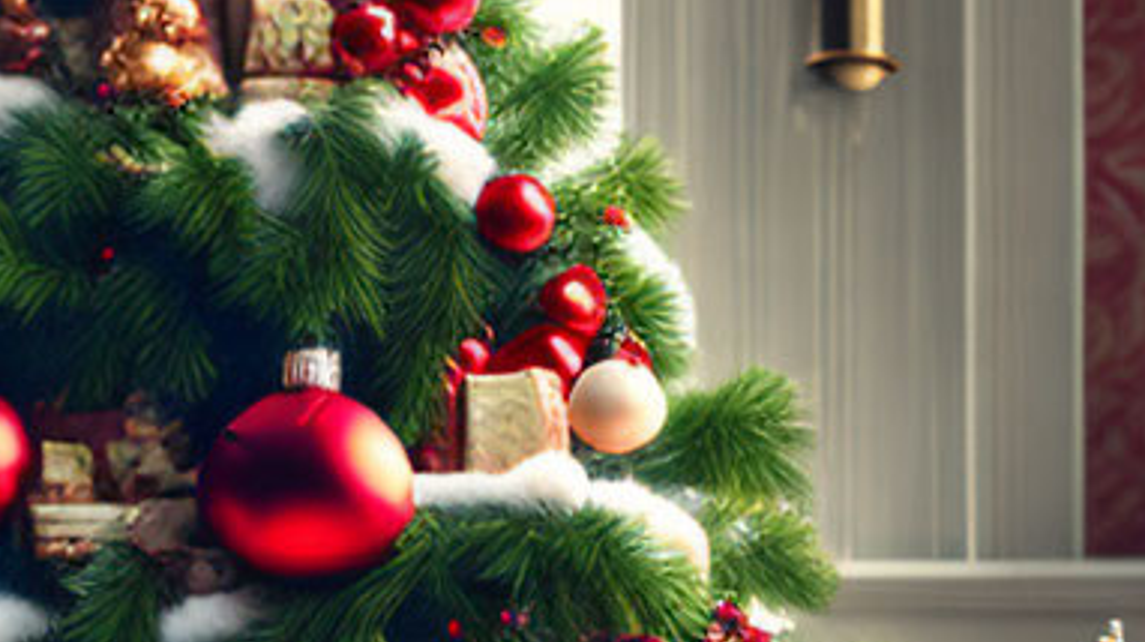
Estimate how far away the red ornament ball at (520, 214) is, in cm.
201.8
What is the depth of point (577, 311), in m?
2.08
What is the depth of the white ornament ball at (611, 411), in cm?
205.3
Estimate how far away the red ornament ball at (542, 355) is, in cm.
206.2
